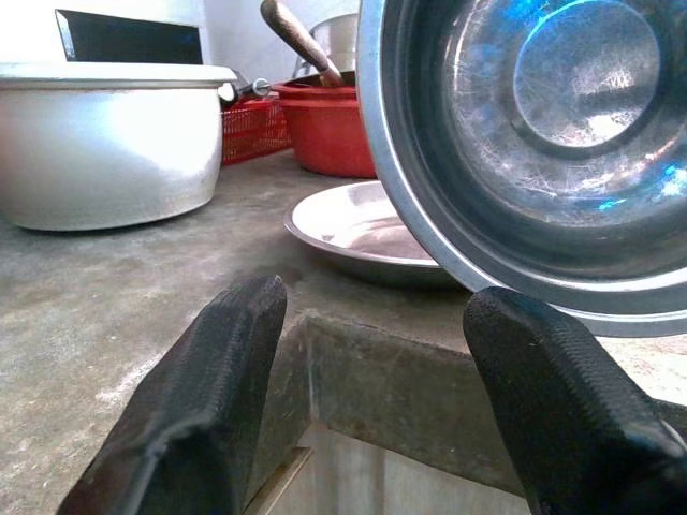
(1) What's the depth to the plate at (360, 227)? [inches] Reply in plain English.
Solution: Measured from the camera, the plate at (360, 227) is 13.4 inches away.
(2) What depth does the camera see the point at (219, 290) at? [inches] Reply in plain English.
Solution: The estimated depth of the point at (219, 290) from the camera is 10.1 inches.
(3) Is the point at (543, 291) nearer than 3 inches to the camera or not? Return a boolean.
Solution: false
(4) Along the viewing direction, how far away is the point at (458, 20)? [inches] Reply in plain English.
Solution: In this image, the depth of the point at (458, 20) is roughly 5.9 inches.
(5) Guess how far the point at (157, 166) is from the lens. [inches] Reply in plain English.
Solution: Relative to the camera, the point at (157, 166) sits at a depth of 13.6 inches.
